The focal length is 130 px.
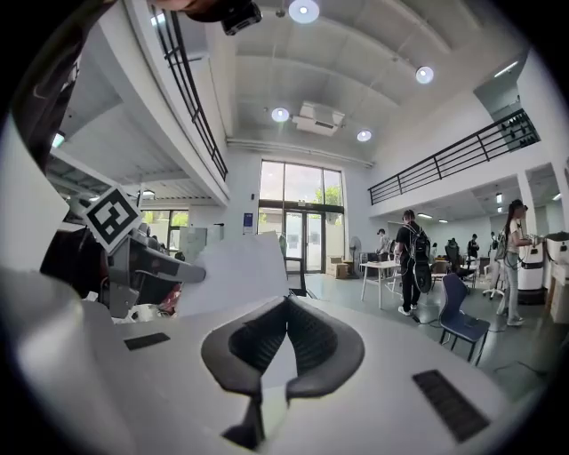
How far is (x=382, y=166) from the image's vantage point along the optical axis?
516.0cm

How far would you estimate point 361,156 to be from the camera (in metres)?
5.871

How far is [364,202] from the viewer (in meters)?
5.963

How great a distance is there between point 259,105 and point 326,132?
9.616 feet

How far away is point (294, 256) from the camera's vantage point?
556.4 cm

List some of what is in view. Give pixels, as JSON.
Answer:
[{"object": "sheet", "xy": [236, 271]}]

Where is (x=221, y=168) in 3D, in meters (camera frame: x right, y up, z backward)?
(-2.476, 2.260, -4.468)

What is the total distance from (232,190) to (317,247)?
4303 mm

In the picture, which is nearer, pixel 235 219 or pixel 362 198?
pixel 235 219

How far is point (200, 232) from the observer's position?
4.419 m

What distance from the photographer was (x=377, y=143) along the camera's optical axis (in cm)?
521.0

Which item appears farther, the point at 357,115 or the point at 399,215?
the point at 399,215

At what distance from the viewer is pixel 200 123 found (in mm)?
2441

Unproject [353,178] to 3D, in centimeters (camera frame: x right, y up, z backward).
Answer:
(321.1, 251.4, -604.2)

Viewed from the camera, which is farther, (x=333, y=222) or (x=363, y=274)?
(x=333, y=222)

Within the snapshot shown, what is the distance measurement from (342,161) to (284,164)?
2910 millimetres

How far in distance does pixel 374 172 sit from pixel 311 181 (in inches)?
127.99

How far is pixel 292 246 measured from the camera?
220.78 inches
